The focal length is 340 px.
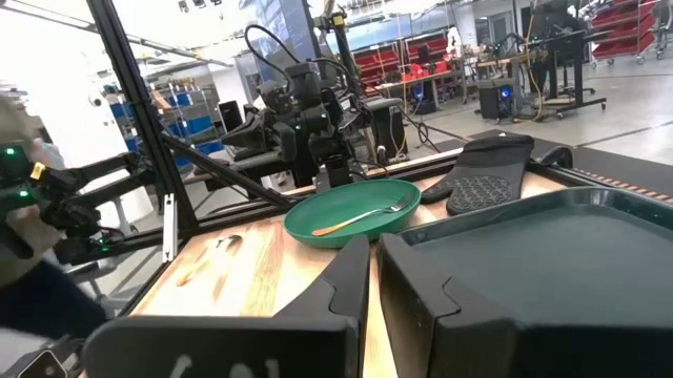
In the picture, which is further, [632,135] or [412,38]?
[412,38]

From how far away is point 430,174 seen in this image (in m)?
0.755

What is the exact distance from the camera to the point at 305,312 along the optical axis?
0.059 meters

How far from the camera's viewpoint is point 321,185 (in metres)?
0.775

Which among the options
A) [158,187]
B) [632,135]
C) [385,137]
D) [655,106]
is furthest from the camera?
[655,106]

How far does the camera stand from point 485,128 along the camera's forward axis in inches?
131.22

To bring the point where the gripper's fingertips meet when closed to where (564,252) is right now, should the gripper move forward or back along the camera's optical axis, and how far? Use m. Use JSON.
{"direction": "forward", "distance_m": 0.288}

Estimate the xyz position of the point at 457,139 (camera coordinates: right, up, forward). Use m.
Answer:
(1.145, 0.488, 3.229)

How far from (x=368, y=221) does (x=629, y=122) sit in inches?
125.22

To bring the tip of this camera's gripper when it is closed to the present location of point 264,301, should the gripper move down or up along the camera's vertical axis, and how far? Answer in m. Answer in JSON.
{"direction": "down", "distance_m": 0.133}

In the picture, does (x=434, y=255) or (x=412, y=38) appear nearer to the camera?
(x=434, y=255)

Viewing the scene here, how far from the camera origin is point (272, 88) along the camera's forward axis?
23.94 inches

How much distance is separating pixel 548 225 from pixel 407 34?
4.163 meters

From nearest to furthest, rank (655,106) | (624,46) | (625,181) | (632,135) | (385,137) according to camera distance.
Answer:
(385,137) < (625,181) < (632,135) < (655,106) < (624,46)

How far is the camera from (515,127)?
10.898 feet

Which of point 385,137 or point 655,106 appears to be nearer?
point 385,137

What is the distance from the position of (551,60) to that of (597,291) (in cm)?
390.2

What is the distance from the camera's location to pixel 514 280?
0.374m

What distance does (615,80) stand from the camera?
13.231ft

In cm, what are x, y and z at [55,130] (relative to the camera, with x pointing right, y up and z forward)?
(-239.7, 50.4, 283.9)

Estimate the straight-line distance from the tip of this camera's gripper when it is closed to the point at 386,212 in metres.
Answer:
0.514

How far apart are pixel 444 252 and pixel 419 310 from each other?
41.1cm

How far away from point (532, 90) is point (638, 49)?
1.311 meters

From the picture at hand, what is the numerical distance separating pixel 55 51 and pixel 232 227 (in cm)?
324.7

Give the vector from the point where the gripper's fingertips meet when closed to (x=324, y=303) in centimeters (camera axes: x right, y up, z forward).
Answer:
(-1.3, -0.2, -4.7)

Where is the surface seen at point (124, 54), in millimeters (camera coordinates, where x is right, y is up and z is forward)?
(-396, 253, 623)

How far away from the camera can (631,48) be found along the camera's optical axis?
3.685 metres
